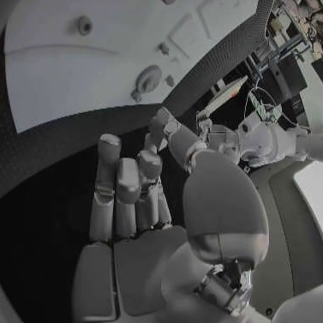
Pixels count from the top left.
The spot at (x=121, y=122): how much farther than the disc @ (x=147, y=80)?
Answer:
12.5 centimetres
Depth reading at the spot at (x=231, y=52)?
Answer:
31.8 centimetres
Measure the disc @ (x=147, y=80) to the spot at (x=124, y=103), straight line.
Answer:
7.8 centimetres
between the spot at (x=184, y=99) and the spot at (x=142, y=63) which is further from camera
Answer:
the spot at (x=184, y=99)
